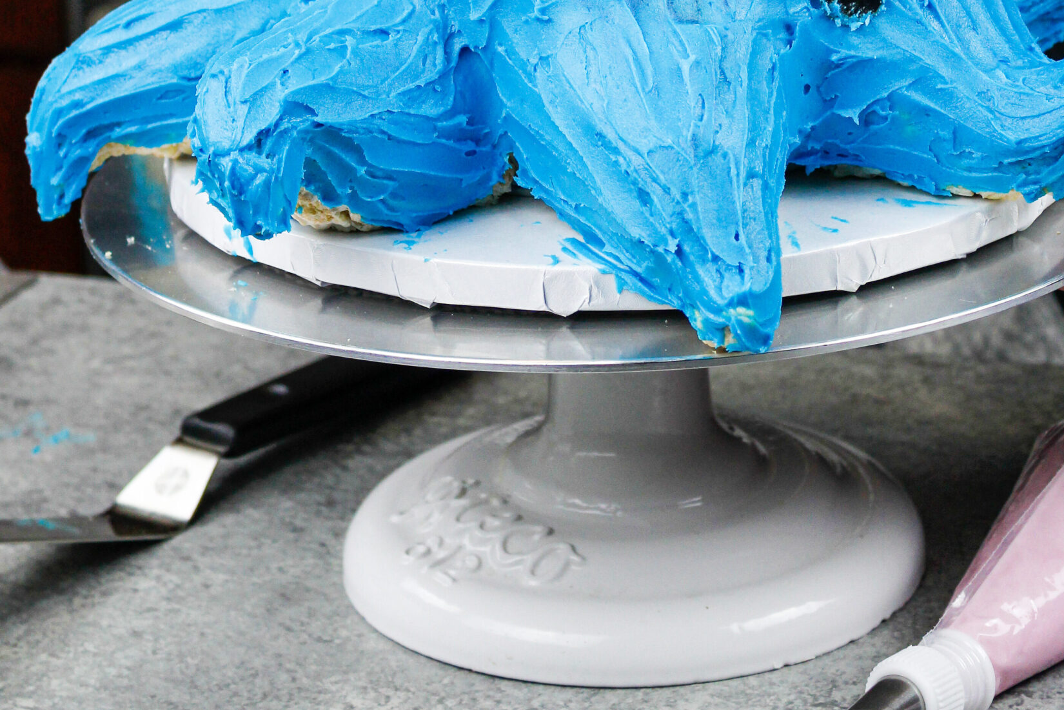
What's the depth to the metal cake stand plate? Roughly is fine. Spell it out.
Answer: Eighty-eight centimetres.
